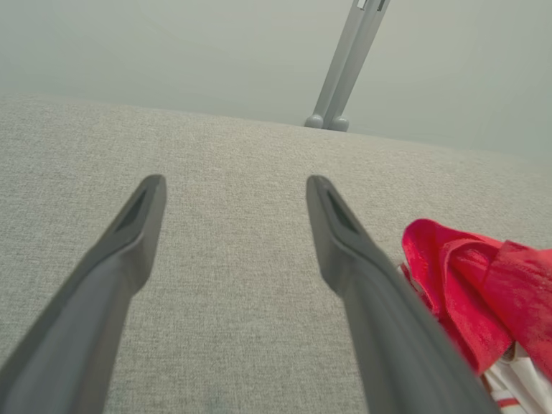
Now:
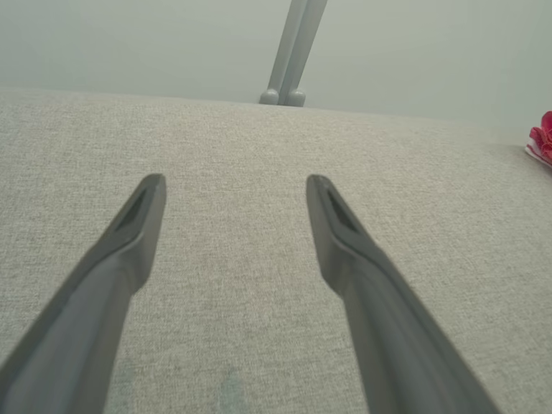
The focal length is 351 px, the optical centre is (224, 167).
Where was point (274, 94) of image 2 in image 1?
[319, 119]
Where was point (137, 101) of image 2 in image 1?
[205, 119]
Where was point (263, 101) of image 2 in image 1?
[308, 125]
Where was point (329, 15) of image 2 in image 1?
[376, 48]
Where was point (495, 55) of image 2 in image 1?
[543, 92]
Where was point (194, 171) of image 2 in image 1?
[261, 182]
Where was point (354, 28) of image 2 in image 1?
[401, 61]
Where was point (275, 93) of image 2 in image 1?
[320, 119]
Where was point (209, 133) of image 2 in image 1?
[271, 150]
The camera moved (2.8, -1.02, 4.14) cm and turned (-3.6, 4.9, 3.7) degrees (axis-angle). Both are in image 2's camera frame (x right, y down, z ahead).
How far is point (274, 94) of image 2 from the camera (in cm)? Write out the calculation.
In image 1: (319, 119)
Lens distortion: small
With the camera's turn undone = (319, 119) rotated by (3.6, -4.9, -3.7) degrees = (284, 92)
Parallax in x = 284 - 274 = 10 px
Pixels from centre = 284 - 224 = 60 px
Depth = (focal length × move right - pixels from centre × move ahead) / parallax = (351 × 2.8 - 60 × 4.14) / 10 = (982.8 - 248.4) / 10 = 734.4 / 10 = 73.4 cm
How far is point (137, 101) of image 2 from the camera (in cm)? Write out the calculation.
In image 1: (205, 119)
Lens distortion: small
With the camera's turn undone = (205, 119) rotated by (3.6, -4.9, -3.7) degrees = (170, 98)
Parallax in x = 170 - 137 = 33 px
Pixels from centre = 170 - 224 = -54 px
Depth = (focal length × move right - pixels from centre × move ahead) / parallax = (351 × 2.8 - (-54) × 4.14) / 33 = (982.8 - (-223.56)) / 33 = 1206.36 / 33 = 36.6 cm
